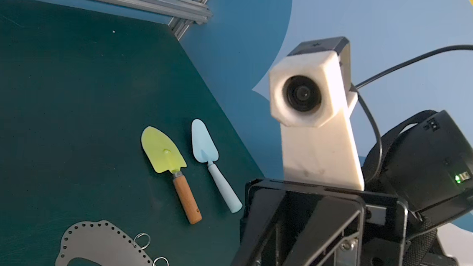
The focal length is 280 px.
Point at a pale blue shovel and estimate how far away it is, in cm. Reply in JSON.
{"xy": [206, 153], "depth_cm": 58.1}
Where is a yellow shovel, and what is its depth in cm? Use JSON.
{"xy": [161, 151], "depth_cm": 49.9}
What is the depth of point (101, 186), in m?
0.402
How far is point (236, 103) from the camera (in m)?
0.757
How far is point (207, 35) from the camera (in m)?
0.747
